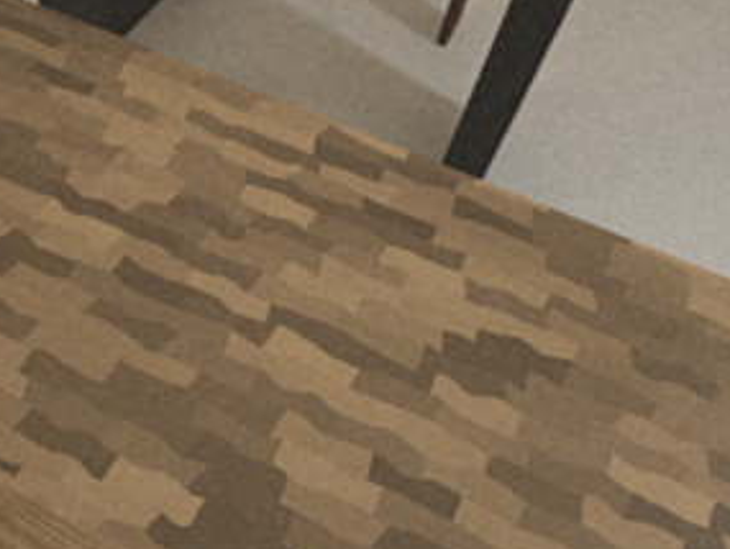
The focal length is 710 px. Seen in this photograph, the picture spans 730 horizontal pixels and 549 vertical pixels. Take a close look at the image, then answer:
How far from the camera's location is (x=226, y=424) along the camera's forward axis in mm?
428

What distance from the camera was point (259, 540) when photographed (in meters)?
0.390

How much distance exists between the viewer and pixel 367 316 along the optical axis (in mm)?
502

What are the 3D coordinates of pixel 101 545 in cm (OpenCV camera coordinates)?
(-14.6, 15.0, 36.6)

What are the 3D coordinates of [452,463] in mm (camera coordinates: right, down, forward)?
(52, 118, 448)

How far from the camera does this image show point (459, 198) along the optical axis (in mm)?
591

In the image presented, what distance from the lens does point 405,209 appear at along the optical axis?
57.2 cm

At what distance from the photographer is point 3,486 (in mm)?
372

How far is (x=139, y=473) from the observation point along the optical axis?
1.300ft

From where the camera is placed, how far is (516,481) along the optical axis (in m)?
0.451

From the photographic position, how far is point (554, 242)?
583 millimetres

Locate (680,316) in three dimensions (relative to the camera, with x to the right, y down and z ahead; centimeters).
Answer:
(22.4, 3.3, 56.3)
